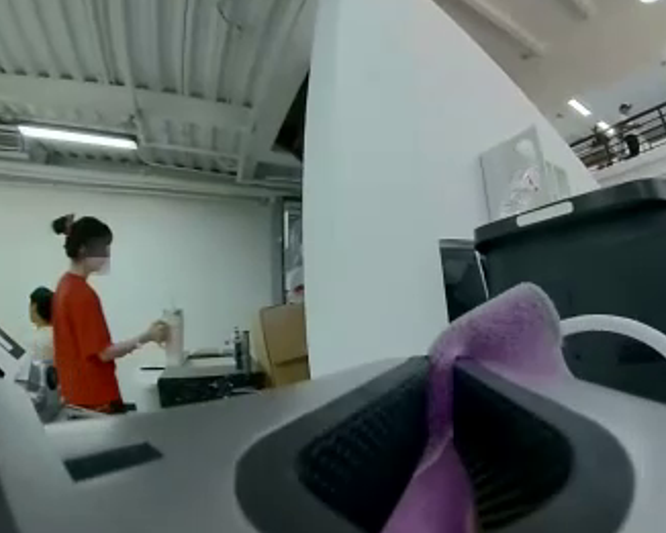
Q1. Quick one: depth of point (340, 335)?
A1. 54 cm

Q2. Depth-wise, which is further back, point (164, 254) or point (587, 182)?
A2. Point (164, 254)

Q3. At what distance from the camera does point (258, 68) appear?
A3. 220 cm

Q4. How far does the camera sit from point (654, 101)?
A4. 280 cm

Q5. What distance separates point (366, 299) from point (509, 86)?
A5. 313 cm

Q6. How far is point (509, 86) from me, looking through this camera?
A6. 243 cm

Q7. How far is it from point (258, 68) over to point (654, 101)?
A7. 613 cm

